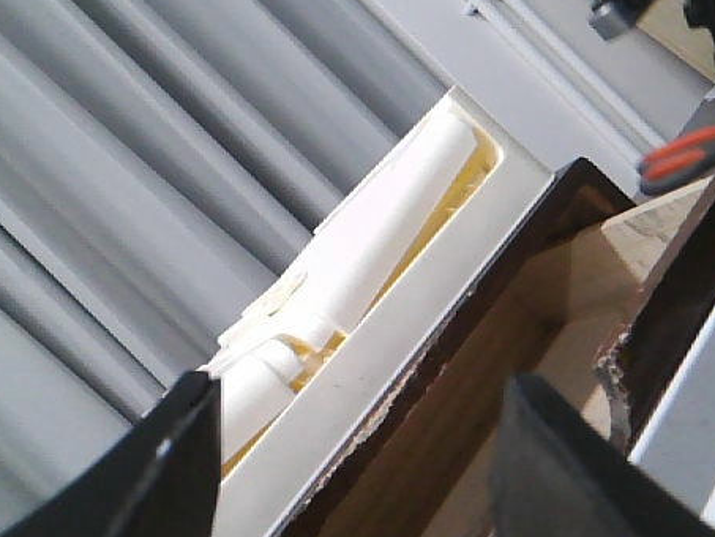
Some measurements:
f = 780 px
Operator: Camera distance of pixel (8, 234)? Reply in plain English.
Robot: 32 inches, roughly.
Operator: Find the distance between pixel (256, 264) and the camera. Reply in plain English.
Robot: 36 inches or so.
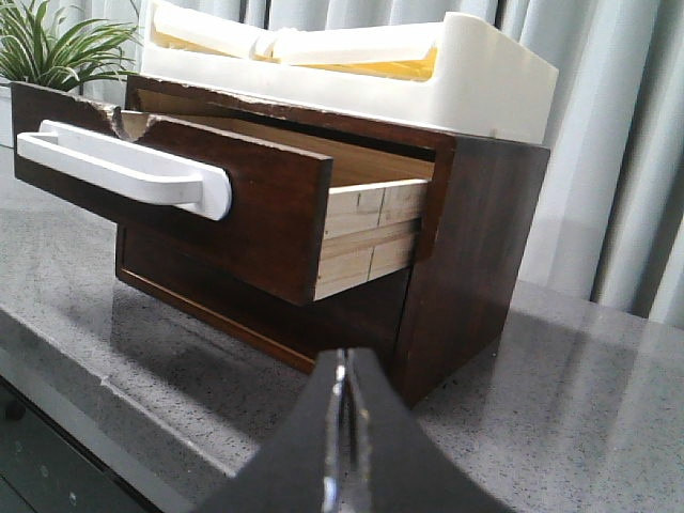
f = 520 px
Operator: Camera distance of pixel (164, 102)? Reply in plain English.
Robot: 20 inches, roughly.
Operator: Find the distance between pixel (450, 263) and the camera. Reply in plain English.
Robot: 15 inches or so.
